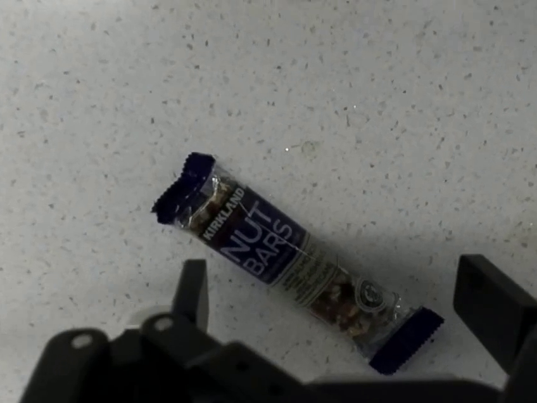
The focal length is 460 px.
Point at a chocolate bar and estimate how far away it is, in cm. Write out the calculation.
Pixel: (294, 261)
Edge pixels: (175, 181), (417, 351)
Size in the image = √((417 − 175)² + (351 − 181)²) = 296 px
Actual size ≈ 16.0 cm
Depth = focal length × actual size / size in the image = 460 × 16.0 / 296 = 24.9 cm
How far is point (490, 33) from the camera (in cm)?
23.3
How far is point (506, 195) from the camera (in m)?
0.25
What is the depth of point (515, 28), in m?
0.23
